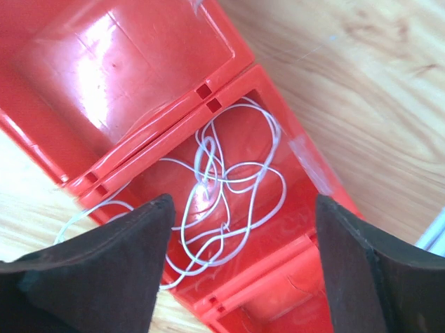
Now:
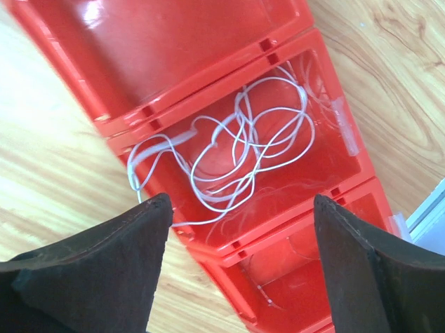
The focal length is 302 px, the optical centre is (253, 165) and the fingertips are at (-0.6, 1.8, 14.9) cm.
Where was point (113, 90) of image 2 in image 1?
[73, 148]
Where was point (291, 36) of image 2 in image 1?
[232, 77]
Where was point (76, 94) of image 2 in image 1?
[34, 158]
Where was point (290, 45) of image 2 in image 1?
[232, 88]
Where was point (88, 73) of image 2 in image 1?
[41, 138]
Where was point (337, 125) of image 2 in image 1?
[302, 163]
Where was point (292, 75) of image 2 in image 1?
[259, 105]
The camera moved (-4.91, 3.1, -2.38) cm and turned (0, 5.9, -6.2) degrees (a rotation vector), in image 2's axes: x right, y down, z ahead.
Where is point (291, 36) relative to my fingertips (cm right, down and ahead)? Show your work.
Same point in image 1: (232, 77)
Lens distortion: small
Corrected for the turn = (232, 77) rotated by (0, -5.9, 6.2) degrees = (210, 73)
Disparity in x = 210 - 291 = -81 px
Pixels from centre = 210 - 253 = -43 px
Depth = (focal length * move right - pixels from centre * move ahead) / disparity = (302 * (-4.91) - (-43) * (-2.38)) / (-81) = (-1482.82 - 102.34) / (-81) = -1585.16 / (-81) = 19.6 cm
Right of the camera = (x - centre x) * depth / focal length = (291 - 253) * 19.6 / 302 = 2.5 cm
Down from the camera = (y - centre y) * depth / focal length = (36 - 165) * 19.6 / 302 = -8.4 cm
From the fingertips = (right, down, depth) - fingertips = (2.5, -8.4, 19.6) - (-0.6, 1.8, 14.9) = (3.1, -10.2, 4.7) cm
Is that point where the fingertips would close? no
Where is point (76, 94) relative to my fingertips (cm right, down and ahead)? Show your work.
Same point in image 1: (34, 158)
Lens distortion: small
Corrected for the turn = (34, 158) rotated by (0, -5.9, 6.2) degrees = (-15, 130)
Disparity in x = -15 - 76 = -91 px
Pixels from centre = -15 - 253 = -268 px
Depth = (focal length * move right - pixels from centre * move ahead) / disparity = (302 * (-4.91) - (-268) * (-2.38)) / (-91) = (-1482.82 - 637.84) / (-91) = -2120.66 / (-91) = 23.3 cm
Right of the camera ~ -13.8 cm
Down from the camera ~ -5.6 cm
From the fingertips = (right, down, depth) - fingertips = (-13.8, -5.6, 23.3) - (-0.6, 1.8, 14.9) = (-13.2, -7.4, 8.4) cm
Is that point where the fingertips would close? no
